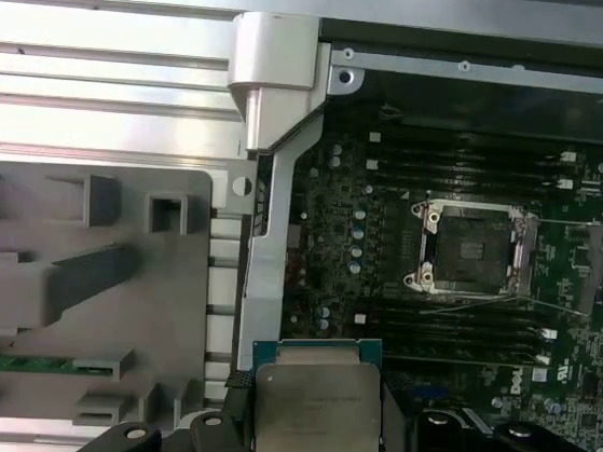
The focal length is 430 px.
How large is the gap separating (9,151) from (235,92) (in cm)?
25.1

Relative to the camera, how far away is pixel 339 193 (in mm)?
335

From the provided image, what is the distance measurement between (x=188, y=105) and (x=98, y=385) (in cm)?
23.9

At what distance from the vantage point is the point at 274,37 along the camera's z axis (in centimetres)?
17.6

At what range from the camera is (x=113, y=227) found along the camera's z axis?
0.336 m

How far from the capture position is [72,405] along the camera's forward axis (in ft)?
1.122

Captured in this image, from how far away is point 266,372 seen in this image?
0.146 metres

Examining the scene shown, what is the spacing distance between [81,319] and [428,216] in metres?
0.288

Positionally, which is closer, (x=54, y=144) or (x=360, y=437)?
(x=360, y=437)

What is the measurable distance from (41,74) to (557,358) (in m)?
0.475

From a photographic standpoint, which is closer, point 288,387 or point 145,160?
point 288,387

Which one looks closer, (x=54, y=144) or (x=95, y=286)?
(x=95, y=286)

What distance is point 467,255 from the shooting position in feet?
1.114

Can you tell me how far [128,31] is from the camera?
335mm

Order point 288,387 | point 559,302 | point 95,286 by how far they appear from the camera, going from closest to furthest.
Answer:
point 288,387, point 95,286, point 559,302

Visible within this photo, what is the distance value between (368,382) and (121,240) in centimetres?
25.6

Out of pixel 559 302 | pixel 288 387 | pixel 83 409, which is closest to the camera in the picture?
pixel 288 387

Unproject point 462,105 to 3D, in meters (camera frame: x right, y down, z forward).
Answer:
(0.099, -0.074, 0.265)

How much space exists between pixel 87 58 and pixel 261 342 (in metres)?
0.300

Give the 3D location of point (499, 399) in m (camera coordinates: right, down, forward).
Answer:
(0.162, 0.142, 0.350)

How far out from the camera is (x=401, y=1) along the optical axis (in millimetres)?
345

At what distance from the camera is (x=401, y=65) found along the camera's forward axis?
0.594 feet

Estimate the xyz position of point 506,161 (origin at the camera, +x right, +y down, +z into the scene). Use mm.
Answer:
(161, -51, 338)
